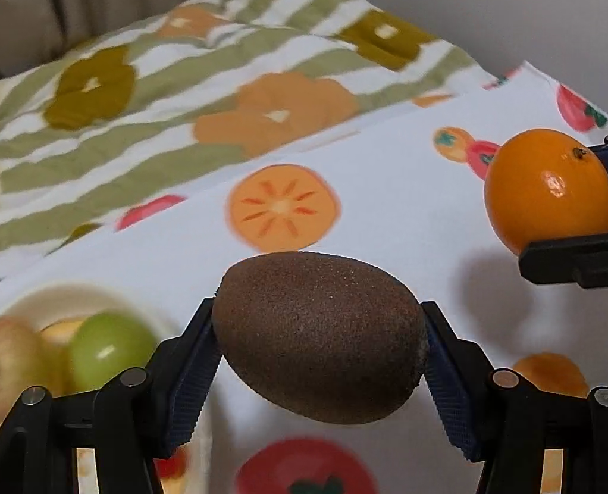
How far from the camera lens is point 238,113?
0.601m

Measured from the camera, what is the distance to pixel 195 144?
55.8 cm

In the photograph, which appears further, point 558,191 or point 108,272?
point 108,272

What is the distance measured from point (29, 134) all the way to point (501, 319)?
88.5cm

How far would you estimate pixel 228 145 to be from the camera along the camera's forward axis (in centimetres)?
55.4

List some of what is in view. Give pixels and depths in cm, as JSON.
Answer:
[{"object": "green apple", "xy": [112, 352], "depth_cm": 16.4}, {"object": "brown kiwi", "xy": [319, 335], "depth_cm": 9.1}, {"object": "bowl", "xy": [31, 303], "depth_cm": 20.2}, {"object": "fruit-print cloth", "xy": [413, 229], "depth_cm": 25.7}]

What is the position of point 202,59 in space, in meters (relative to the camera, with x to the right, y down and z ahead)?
(-0.208, -0.370, 0.644)

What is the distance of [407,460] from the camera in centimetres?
17.4

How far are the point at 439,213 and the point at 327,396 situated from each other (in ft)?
0.681

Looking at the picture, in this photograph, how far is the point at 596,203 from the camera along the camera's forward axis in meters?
0.105

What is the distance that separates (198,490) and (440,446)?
0.430ft

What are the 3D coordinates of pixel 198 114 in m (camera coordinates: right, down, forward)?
(-0.193, -0.234, 0.610)

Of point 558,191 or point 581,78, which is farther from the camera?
point 581,78

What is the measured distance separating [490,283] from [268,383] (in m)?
0.194

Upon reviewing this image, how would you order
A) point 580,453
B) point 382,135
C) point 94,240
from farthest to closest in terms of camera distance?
point 382,135 → point 94,240 → point 580,453

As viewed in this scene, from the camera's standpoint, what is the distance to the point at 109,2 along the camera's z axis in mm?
821

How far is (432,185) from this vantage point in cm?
27.8

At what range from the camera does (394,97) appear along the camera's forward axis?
60.9 centimetres
